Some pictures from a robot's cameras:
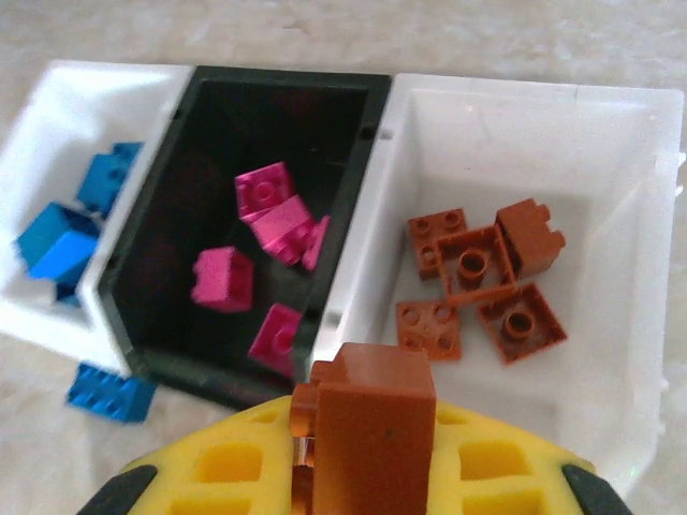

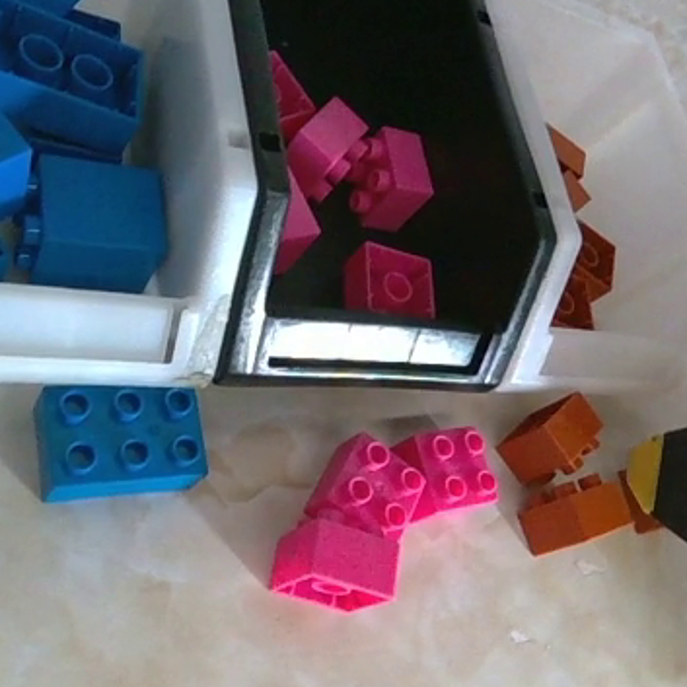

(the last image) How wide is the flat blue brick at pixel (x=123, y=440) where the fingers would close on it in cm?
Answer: Approx. 3.2 centimeters.
